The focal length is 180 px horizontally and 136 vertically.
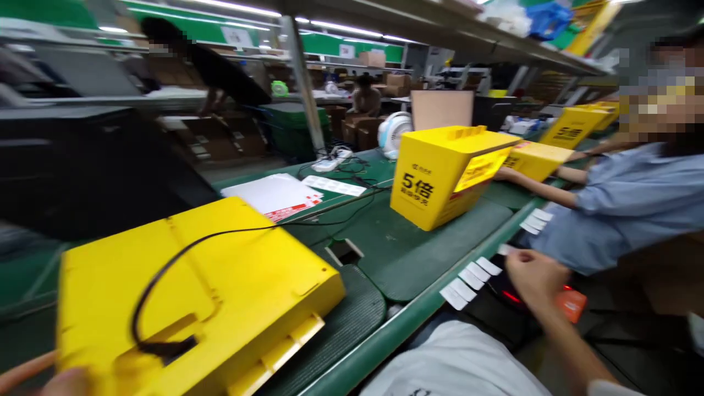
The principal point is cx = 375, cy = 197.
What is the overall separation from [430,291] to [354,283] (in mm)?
164

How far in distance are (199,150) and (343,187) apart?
9.154ft

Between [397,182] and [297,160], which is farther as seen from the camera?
[297,160]

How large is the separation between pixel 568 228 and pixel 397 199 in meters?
0.753

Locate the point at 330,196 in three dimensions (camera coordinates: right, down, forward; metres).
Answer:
(-0.164, -0.004, 0.650)

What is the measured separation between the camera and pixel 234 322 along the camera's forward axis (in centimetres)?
18.6

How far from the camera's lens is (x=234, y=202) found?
0.366 metres

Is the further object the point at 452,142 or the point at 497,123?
the point at 497,123

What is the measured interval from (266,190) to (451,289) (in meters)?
0.716

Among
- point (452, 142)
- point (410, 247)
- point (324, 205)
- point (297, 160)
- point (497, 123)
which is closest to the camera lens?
point (452, 142)

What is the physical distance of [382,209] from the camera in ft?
1.996

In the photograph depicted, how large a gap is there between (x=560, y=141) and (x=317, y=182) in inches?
59.87

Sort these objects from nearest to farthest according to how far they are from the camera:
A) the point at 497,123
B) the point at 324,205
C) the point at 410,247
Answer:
the point at 410,247 < the point at 324,205 < the point at 497,123

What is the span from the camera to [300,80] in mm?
666

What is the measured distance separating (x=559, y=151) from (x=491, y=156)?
60.3cm

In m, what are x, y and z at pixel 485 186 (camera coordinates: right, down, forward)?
(0.330, -0.041, 0.527)

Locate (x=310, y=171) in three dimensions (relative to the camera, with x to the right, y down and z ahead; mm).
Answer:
(-297, -156, 819)

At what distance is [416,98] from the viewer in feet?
2.558

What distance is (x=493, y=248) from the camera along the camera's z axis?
0.473m

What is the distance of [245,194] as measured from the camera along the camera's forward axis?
667 mm

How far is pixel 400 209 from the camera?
57.1 cm

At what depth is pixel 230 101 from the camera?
6.544 feet
